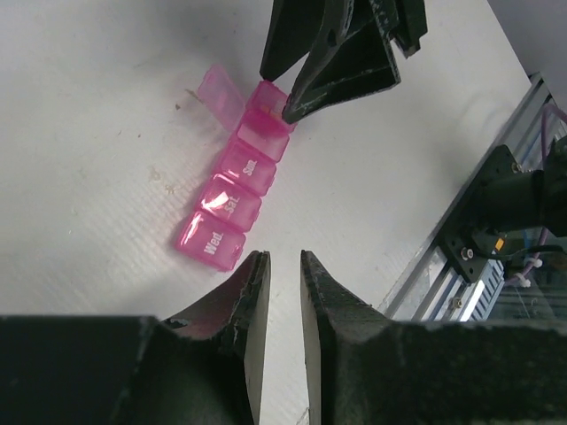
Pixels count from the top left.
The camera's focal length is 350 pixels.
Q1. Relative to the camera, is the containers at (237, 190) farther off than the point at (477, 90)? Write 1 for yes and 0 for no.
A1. 0

